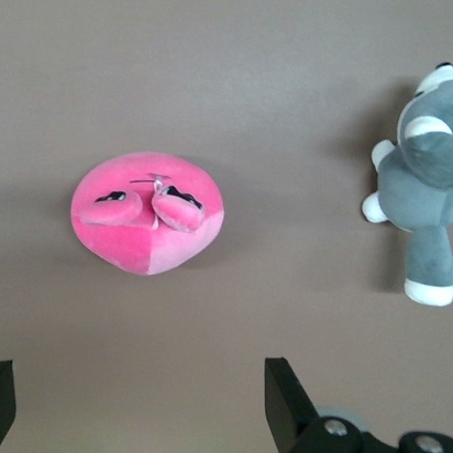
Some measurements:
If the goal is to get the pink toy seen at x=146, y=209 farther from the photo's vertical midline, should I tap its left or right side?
right

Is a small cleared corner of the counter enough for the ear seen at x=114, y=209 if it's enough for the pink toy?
yes

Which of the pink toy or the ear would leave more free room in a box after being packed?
the ear

